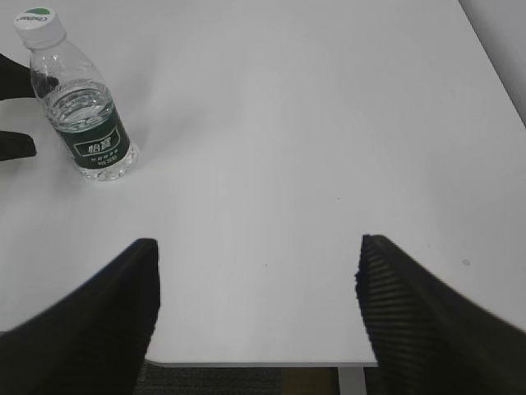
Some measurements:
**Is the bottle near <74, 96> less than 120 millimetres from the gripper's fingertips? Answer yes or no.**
No

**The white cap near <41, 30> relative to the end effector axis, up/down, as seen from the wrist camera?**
Looks like 51 millimetres up.

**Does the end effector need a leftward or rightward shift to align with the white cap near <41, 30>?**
Left, judging by the image.

